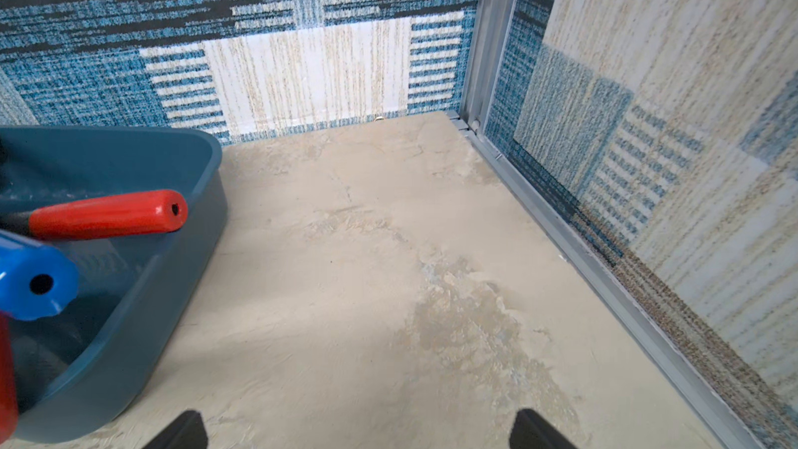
**Question:** What's the biggest dimension of the red grip seen at (151, 212) (inches)? Answer in a sentence.
**Answer:** The span of the red grip seen at (151, 212) along its longest direction is 4.4 inches.

